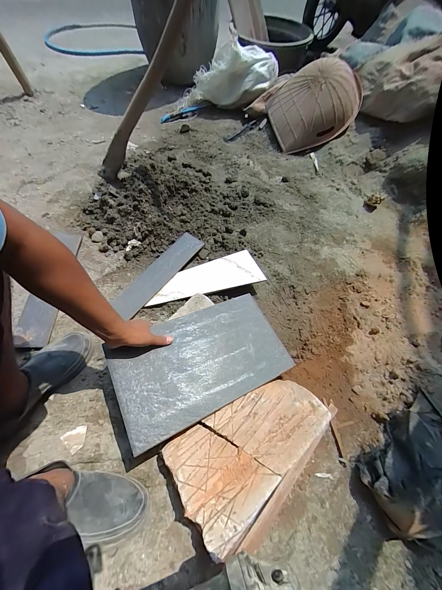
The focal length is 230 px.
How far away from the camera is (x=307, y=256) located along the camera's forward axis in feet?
2.877

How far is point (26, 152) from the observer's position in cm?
108.2

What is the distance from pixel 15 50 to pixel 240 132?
5.920 feet

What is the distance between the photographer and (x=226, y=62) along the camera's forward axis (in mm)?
1229

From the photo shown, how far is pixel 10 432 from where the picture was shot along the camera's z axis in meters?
0.477

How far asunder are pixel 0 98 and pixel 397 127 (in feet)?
7.119

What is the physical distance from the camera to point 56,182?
0.994 meters

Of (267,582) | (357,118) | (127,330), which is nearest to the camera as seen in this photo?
(267,582)

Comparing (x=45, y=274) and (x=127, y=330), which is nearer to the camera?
(x=45, y=274)

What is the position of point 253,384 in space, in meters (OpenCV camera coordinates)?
(0.075, 0.203, 0.535)

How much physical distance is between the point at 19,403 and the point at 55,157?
1147 millimetres

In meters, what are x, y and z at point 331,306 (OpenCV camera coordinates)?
(0.373, 0.040, 0.792)

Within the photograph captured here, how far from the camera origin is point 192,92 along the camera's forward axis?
134.8cm

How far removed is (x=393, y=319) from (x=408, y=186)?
712 mm

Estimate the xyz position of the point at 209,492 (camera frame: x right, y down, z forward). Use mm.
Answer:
(-21, 369, 438)

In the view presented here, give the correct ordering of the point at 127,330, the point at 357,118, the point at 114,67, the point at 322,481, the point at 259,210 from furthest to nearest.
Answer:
1. the point at 114,67
2. the point at 357,118
3. the point at 259,210
4. the point at 322,481
5. the point at 127,330

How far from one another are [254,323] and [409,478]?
467 mm

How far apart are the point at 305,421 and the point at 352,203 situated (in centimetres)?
99.3

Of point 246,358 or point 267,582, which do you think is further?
point 246,358

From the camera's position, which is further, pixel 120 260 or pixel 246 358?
pixel 120 260

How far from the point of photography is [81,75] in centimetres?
155.0

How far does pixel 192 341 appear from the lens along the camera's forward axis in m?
0.558

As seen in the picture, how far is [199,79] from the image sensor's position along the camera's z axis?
50.53 inches
